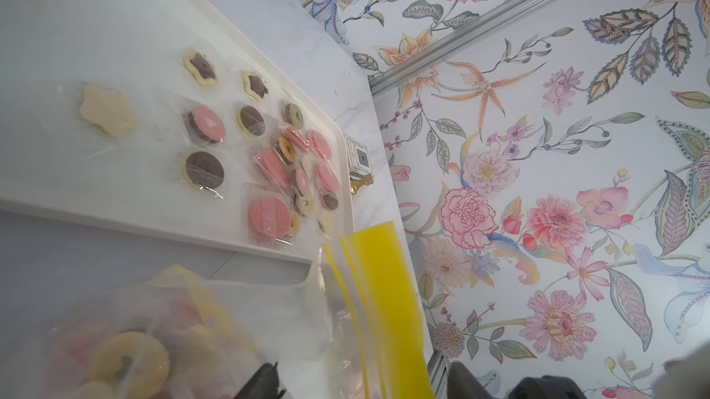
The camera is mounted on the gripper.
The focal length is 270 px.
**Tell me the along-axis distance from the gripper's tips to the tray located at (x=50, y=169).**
0.086 m along the approach axis.

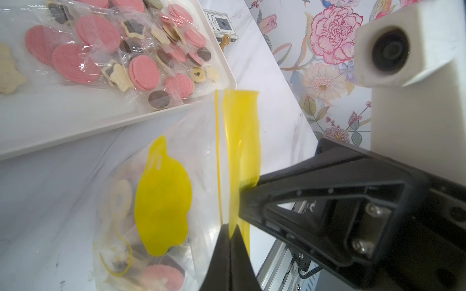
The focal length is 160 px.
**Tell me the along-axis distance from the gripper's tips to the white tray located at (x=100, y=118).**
0.131 m along the approach axis.

